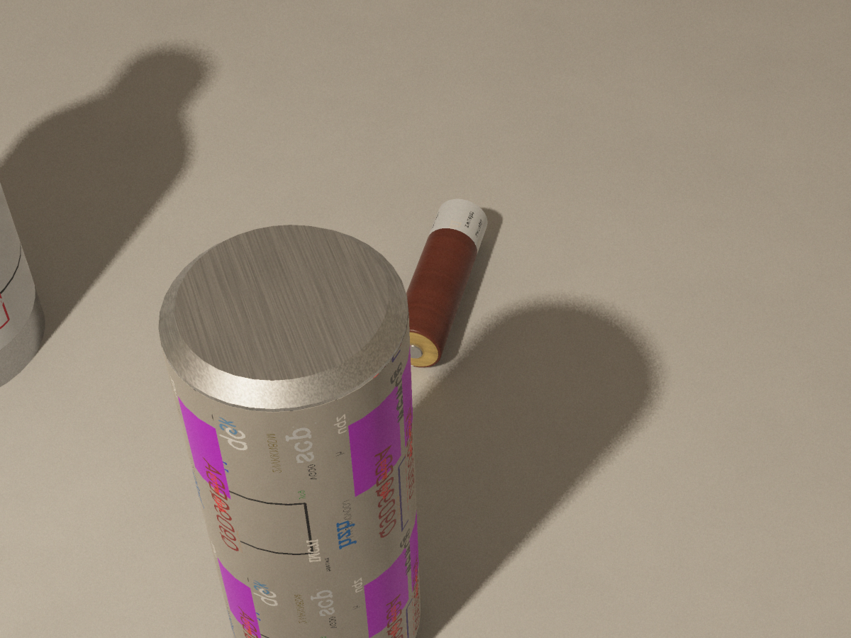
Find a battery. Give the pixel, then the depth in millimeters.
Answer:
(442, 278), 445 millimeters

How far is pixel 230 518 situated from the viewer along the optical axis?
0.302 metres

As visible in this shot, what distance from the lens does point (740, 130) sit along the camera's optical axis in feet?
1.712

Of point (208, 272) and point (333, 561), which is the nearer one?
point (208, 272)

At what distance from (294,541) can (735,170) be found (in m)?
0.275

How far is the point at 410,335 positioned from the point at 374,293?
151 millimetres

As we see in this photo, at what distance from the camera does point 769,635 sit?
373mm

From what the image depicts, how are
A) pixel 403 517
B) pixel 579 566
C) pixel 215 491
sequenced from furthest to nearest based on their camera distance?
pixel 579 566, pixel 403 517, pixel 215 491

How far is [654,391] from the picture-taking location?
433mm

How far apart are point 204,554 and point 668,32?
0.308m

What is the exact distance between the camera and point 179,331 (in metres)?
0.274

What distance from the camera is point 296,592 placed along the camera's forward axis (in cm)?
31.7

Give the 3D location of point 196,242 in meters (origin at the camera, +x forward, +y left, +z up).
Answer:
(0.484, 0.084, 0.028)

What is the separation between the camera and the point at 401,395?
288mm

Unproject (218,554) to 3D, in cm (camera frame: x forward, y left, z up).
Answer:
(32.5, 5.0, -5.8)

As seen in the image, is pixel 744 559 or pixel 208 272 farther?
pixel 744 559

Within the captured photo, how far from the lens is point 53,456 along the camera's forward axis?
0.420m

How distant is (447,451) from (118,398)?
0.361 ft
